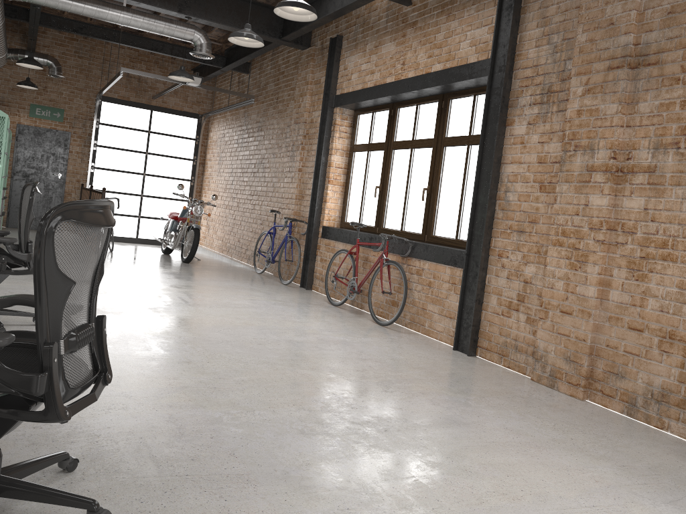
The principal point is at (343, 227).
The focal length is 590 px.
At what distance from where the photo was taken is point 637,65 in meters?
4.18

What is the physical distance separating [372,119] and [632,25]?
399 centimetres

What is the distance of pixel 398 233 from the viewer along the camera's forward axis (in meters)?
7.02

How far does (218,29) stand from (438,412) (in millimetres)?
9304

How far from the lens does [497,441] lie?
324 centimetres

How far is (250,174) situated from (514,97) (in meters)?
6.53

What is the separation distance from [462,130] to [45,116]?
951cm

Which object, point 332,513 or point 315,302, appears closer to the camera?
point 332,513

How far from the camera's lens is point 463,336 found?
5403 mm

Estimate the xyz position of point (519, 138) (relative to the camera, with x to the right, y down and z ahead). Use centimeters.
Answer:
(152, -77, 511)

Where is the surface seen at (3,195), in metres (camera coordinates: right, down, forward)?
(-5.54, -0.51, 9.69)

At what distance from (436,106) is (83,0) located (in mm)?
4479

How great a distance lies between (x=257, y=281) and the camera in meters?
8.52

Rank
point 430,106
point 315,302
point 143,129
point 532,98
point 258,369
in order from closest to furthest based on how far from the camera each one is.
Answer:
point 258,369 < point 532,98 < point 430,106 < point 315,302 < point 143,129

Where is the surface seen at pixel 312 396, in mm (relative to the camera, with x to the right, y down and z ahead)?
(-186, 1035, 3616)

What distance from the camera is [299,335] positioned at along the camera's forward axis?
528 centimetres

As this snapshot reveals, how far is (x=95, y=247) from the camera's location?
2002mm

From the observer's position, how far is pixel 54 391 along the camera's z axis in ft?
5.66

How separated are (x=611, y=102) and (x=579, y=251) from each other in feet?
3.61

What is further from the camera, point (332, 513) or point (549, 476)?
point (549, 476)

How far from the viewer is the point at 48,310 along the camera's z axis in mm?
1766

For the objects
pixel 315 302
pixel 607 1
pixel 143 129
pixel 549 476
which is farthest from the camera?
pixel 143 129

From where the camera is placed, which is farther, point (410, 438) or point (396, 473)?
point (410, 438)
